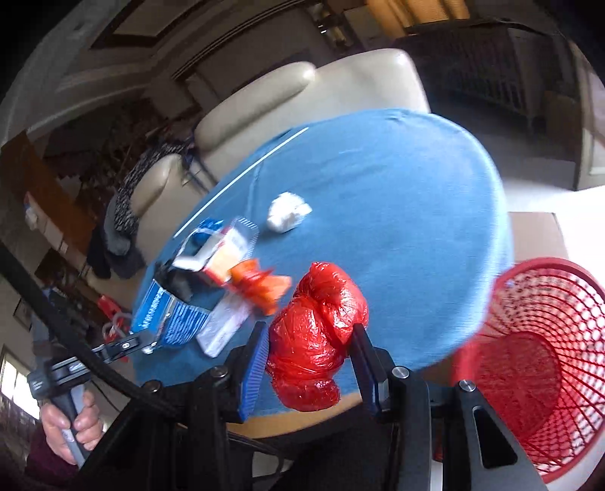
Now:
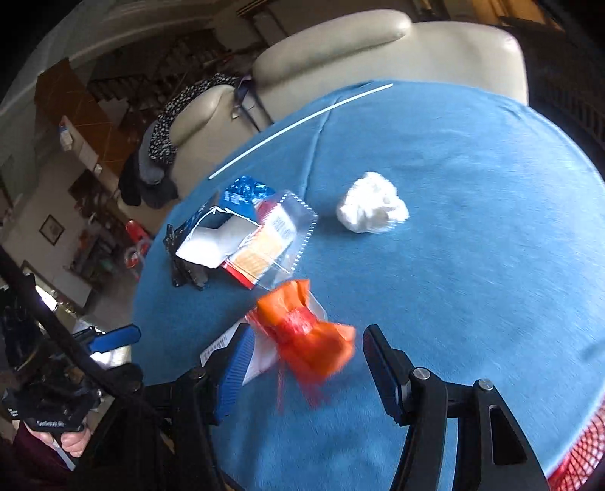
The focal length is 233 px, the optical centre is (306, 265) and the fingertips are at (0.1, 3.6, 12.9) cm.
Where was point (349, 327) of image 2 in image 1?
[286, 275]
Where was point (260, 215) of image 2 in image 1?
[222, 235]
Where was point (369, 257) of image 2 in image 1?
[293, 242]
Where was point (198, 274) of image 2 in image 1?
[184, 291]
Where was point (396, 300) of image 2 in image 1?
[312, 258]
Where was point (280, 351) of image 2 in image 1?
[248, 296]
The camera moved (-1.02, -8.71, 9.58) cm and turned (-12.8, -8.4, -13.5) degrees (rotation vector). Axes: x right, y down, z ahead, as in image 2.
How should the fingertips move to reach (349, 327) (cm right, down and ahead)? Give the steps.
Same point in image 1: (286, 275)
Lens distortion: small
Without the rotation = (286, 275) rotated by (12.8, 8.4, 13.5) degrees = (324, 222)
Shift in y = 222 - 327 = -105 px
Pixels from centre = 222 - 265 = -43 px
Depth = (focal length * move down - pixels from centre * move ahead) / shift = (233 * (-8.71) - (-43) * 9.58) / (-105) = (-2029.43 - (-411.94)) / (-105) = -1617.49 / (-105) = 15.4 cm
Right of the camera ≈ 3.0 cm
Down from the camera ≈ 4.2 cm
Offset = (right, down, depth) - fingertips = (3.0, 4.2, 15.4) - (0.1, 3.6, 12.9) = (2.9, 0.6, 2.5) cm
Would closing now pinch that exact spot? no
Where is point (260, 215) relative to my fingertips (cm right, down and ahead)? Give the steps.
Same point in image 1: (222, 235)
Lens distortion: small
Without the rotation = (222, 235) rotated by (12.8, 8.4, 13.5) degrees = (270, 167)
Shift in y = 167 - 215 = -48 px
Pixels from centre = 167 - 265 = -98 px
Depth = (focal length * move down - pixels from centre * move ahead) / shift = (233 * (-8.71) - (-98) * 9.58) / (-48) = (-2029.43 - (-938.84)) / (-48) = -1090.59 / (-48) = 22.7 cm
Right of the camera ≈ -4.6 cm
Down from the camera ≈ -5.1 cm
Offset = (right, down, depth) - fingertips = (-4.6, -5.1, 22.7) - (0.1, 3.6, 12.9) = (-4.7, -8.7, 9.8) cm
Would closing now pinch that exact spot? no
